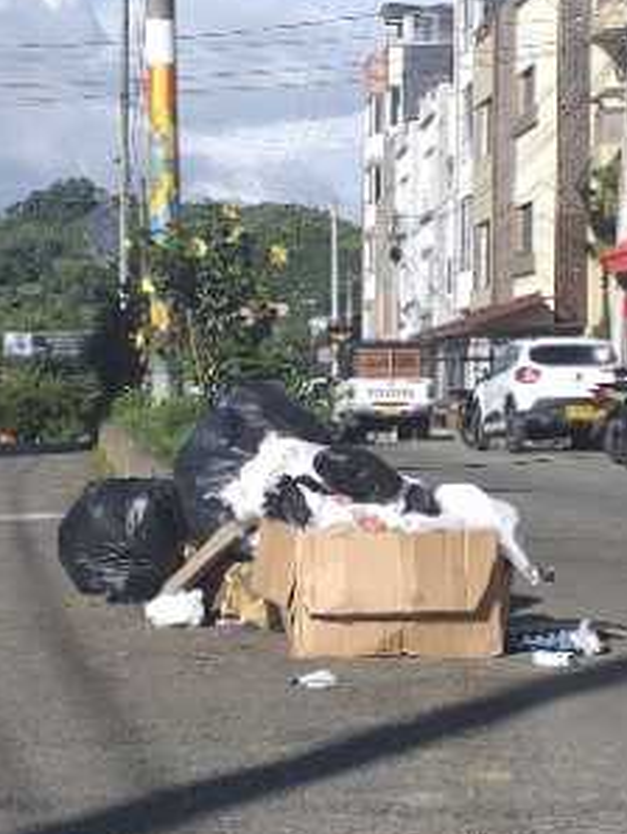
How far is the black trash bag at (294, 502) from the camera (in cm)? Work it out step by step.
Endpoints: (265, 498), (314, 516)
Actual size: about 23.6 cm
Apparent size = sqrt((314 - 265)^2 + (516 - 498)^2) = 52 px
Focal length: about 1960 px
Distance = focal length * actual size / apparent size = 1960 * 23.6 / 52 = 889.5 cm
